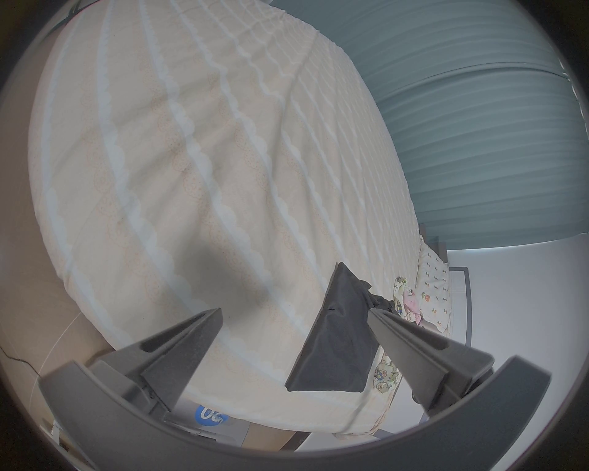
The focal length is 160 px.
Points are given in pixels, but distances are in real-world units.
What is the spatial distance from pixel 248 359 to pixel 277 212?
0.598 feet

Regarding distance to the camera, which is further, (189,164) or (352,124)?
(352,124)

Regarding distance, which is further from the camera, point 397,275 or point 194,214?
point 397,275

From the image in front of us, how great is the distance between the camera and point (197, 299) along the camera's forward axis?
0.126 meters

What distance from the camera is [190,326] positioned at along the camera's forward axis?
6.4 centimetres

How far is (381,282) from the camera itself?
434 mm

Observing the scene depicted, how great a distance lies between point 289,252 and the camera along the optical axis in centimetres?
21.0

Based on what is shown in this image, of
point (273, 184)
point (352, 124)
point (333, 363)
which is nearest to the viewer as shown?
point (273, 184)

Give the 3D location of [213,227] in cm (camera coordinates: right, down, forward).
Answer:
(-7.8, -0.8, 14.4)

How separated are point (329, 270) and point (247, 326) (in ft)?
0.520

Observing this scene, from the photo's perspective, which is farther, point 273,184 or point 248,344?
point 273,184

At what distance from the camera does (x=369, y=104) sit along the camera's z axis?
67.5 centimetres

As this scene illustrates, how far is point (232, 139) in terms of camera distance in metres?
0.158

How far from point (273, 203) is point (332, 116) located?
1.013 feet

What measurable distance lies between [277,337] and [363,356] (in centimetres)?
25.6

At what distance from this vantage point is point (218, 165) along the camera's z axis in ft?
0.486

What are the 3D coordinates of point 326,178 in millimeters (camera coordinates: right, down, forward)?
(59, -106, 282)

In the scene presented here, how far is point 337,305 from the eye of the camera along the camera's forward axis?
23.7 centimetres

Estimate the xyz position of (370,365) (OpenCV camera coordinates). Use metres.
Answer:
(0.210, 0.358, 0.334)

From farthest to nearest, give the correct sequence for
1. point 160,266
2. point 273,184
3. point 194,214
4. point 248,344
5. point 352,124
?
point 352,124 → point 273,184 → point 248,344 → point 194,214 → point 160,266

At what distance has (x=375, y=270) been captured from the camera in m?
0.405

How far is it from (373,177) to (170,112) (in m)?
0.524

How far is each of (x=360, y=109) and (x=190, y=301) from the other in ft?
2.602
